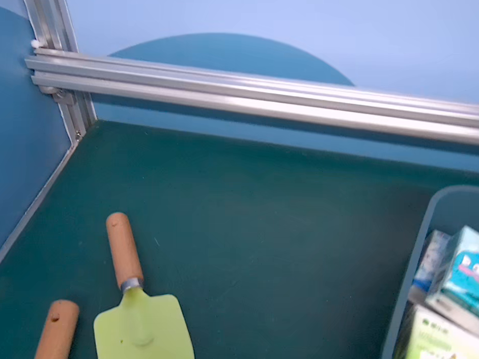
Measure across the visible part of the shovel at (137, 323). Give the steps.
True size ≈ 7.0 cm
Endpoints: (94, 329), (183, 318)
Apparent size = √((183 - 94)² + (329 - 318)²) = 90 px
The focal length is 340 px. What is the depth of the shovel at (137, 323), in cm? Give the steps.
Depth = focal length · true size / apparent size = 340 · 7.0 / 90 = 26.4 cm
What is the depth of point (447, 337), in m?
0.226
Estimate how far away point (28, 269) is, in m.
0.314
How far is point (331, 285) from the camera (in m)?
0.308
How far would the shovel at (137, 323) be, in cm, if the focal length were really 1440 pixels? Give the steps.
Depth = focal length · true size / apparent size = 1440 · 7.0 / 90 = 112.0 cm
